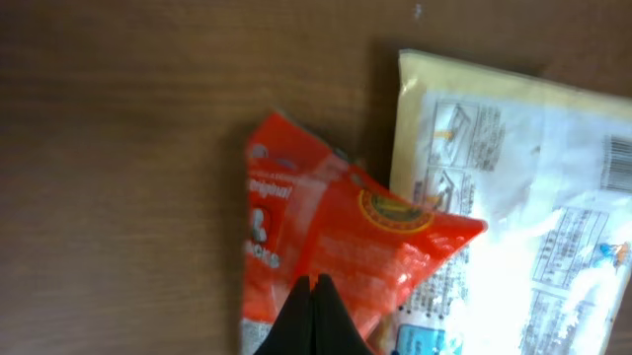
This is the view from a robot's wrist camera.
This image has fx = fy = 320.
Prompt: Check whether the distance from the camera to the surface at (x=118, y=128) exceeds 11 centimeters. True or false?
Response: true

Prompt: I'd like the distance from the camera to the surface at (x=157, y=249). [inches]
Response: 6.5 inches

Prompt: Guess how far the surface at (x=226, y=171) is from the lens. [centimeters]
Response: 17.2 centimeters

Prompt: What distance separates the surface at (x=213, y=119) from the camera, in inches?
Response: 6.7 inches

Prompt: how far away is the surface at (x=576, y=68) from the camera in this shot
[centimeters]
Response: 21.3 centimeters

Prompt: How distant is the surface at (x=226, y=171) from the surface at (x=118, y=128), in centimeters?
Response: 5.8 centimeters

